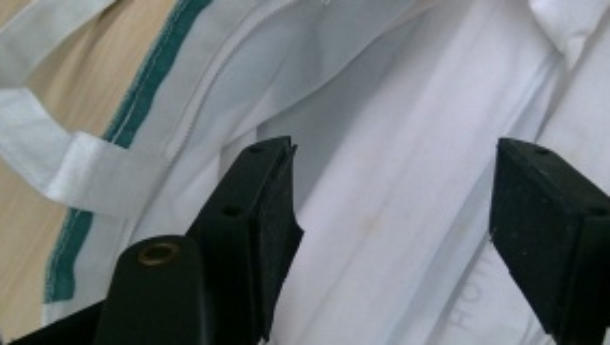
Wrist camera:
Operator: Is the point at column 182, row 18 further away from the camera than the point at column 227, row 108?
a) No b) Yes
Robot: a
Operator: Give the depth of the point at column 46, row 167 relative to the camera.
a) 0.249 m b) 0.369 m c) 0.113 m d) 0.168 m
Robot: d
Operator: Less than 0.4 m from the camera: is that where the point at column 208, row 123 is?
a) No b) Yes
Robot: b
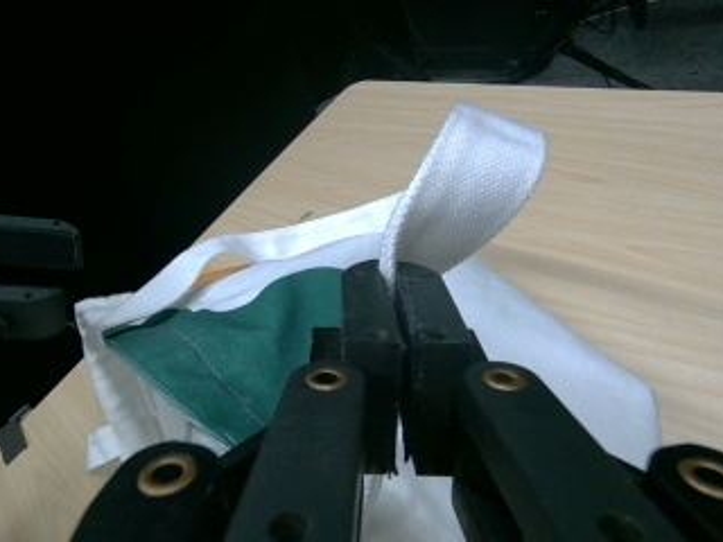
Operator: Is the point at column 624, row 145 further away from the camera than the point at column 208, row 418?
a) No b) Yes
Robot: b
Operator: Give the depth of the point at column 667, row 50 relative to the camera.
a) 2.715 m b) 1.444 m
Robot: b
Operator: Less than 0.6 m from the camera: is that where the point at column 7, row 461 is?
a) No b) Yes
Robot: b
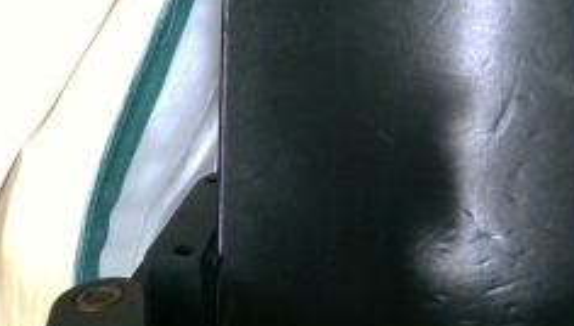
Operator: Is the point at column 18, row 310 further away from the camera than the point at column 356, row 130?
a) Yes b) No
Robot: a
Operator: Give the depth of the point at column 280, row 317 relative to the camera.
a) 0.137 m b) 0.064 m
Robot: b
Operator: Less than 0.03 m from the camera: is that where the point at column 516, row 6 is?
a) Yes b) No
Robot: b
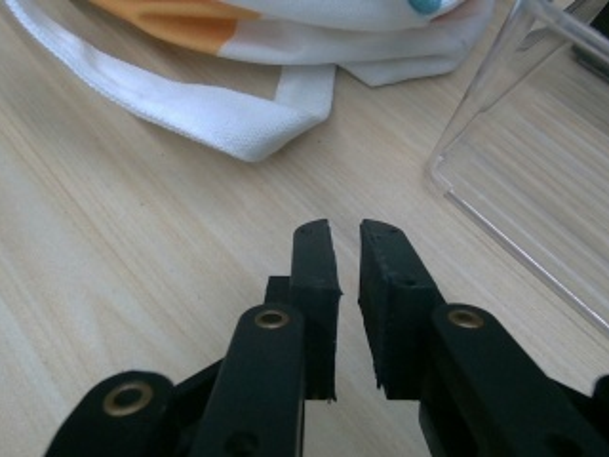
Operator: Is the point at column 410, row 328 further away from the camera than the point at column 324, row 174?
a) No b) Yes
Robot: a
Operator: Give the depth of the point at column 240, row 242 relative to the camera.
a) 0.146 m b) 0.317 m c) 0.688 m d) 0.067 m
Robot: a
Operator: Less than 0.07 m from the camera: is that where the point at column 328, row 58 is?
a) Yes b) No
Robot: b
